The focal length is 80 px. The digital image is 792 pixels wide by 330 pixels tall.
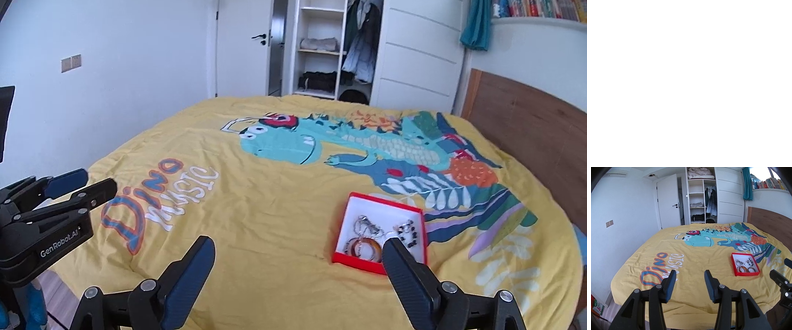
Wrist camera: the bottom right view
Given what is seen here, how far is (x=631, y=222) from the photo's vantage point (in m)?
1.247

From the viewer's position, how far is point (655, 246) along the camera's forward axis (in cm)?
79.7

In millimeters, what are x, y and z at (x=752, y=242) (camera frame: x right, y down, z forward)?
(756, -114, 717)

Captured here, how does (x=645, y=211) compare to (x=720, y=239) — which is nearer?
(x=720, y=239)

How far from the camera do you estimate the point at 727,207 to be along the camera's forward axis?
1.433 meters

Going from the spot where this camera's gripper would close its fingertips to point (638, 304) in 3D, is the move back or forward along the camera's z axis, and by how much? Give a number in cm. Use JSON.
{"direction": "back", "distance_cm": 8.4}

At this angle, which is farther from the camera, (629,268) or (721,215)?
(721,215)

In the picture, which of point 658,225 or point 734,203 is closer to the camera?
point 734,203

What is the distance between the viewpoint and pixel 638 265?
0.532 meters

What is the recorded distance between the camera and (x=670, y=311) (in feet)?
0.832

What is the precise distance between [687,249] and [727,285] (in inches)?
18.38

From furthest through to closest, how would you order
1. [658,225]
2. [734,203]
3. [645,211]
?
[658,225] > [645,211] > [734,203]

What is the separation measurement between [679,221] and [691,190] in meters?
1.015

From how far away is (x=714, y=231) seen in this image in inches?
41.02

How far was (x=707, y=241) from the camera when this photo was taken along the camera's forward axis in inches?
31.90

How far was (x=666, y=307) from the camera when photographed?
0.267 m

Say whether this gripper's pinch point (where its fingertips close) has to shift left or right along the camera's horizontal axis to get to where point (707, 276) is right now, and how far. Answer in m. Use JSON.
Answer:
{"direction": "right", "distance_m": 0.024}

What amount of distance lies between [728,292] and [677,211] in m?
2.138

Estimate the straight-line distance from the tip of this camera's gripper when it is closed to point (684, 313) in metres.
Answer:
0.257

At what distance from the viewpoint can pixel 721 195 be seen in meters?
1.301

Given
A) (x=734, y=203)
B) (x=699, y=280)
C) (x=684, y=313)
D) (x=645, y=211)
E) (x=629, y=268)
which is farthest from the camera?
(x=645, y=211)

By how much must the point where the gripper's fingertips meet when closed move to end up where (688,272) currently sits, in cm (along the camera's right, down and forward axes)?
(-0.9, 9.8, 33.7)

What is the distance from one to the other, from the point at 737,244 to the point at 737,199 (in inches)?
56.53

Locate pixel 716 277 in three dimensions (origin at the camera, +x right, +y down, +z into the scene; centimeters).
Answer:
(15.4, 15.5, 41.7)

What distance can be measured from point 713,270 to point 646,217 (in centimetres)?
214.7

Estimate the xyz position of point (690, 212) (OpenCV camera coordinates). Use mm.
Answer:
(-6, -913, 1623)

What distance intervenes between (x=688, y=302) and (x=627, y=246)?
5.267 feet
